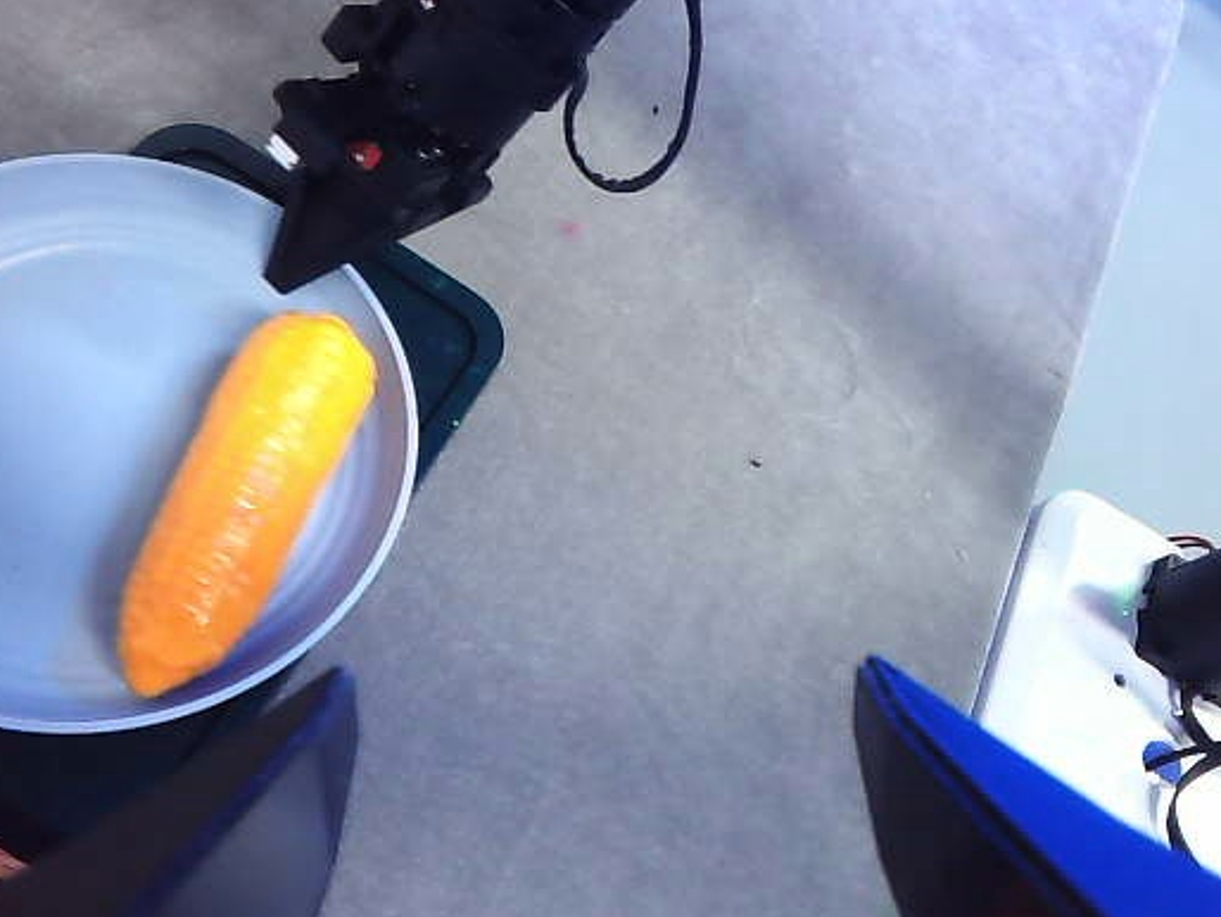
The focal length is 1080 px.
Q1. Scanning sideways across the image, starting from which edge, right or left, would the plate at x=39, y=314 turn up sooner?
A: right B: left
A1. B: left

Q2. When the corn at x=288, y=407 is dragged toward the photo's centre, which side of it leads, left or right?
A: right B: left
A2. A: right

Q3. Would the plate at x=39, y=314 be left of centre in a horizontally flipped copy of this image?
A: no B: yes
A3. A: no

